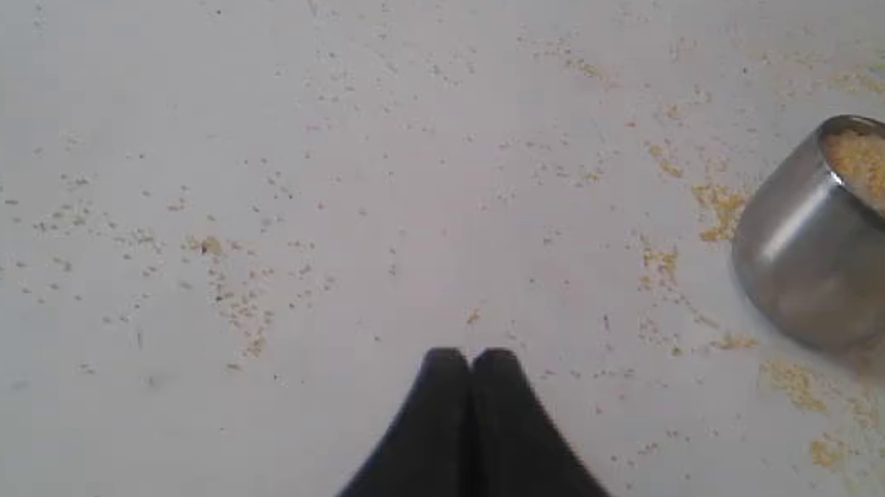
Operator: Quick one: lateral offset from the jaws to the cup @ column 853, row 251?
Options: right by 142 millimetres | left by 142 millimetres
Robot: right by 142 millimetres
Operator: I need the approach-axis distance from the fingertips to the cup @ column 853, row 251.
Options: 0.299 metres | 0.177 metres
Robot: 0.177 metres
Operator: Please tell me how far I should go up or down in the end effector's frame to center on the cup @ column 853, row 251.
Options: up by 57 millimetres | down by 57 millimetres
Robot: down by 57 millimetres
